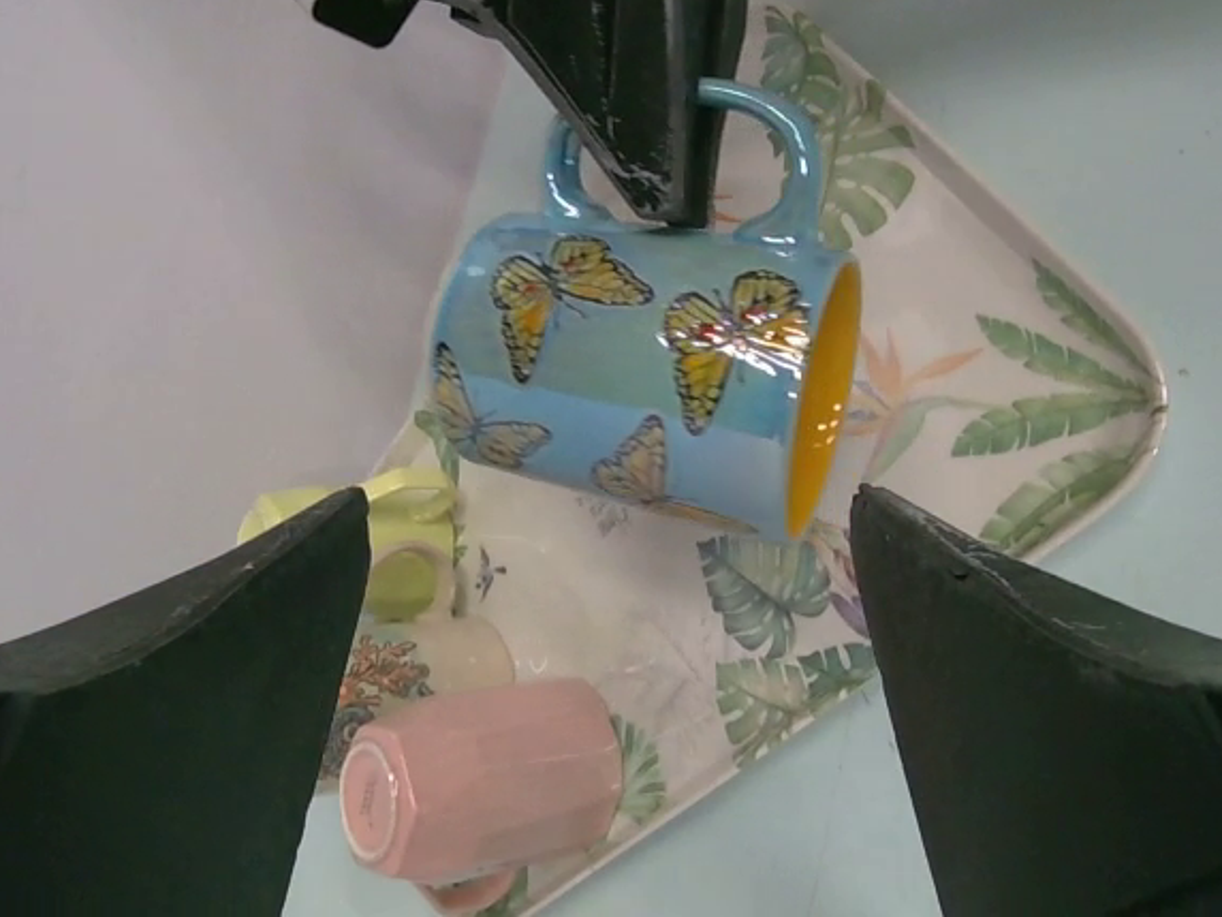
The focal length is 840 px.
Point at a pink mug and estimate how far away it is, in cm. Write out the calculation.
Pixel: (475, 804)
Edges: (348, 841), (618, 746)
Size in pixels = √((618 − 348)² + (841 − 746)²) = 286 px
True size ≈ 12.5 cm
Distance = focal length × true size ÷ size in pixels = 840 × 12.5 ÷ 286 = 36.7 cm
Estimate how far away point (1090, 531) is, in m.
0.278
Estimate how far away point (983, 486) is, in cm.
30.3
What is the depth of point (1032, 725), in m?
0.084
